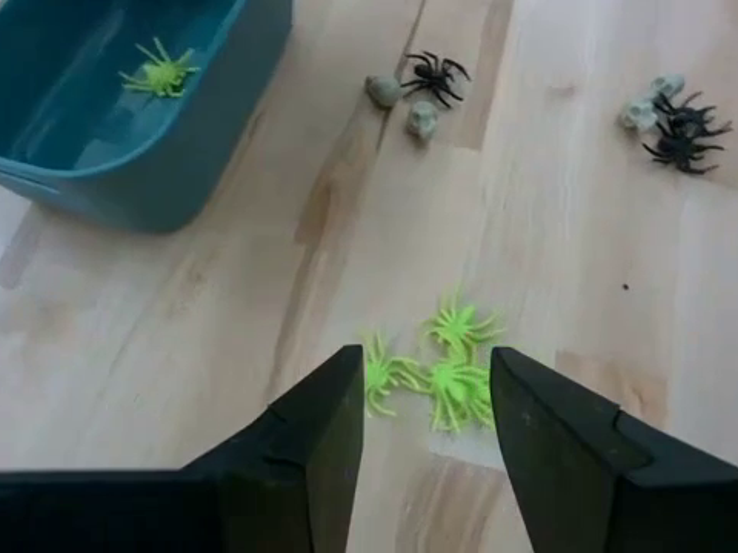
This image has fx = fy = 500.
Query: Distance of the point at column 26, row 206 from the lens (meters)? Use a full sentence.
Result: From where the picture was taken, the point at column 26, row 206 is about 0.206 m away.
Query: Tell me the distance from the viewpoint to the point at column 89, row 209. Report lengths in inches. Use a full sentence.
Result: The camera sees the point at column 89, row 209 at a depth of 6.7 in.
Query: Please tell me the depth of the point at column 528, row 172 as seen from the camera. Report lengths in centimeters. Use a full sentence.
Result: From the viewpoint of this photo, the point at column 528, row 172 is 21.3 cm away.
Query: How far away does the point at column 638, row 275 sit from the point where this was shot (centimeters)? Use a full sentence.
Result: Along the camera's viewing axis, the point at column 638, row 275 is 19.7 cm out.
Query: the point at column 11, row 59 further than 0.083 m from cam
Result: Yes
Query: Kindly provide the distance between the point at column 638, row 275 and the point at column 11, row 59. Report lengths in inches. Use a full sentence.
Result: As the crow flies, the point at column 638, row 275 to the point at column 11, row 59 is 10.5 in.
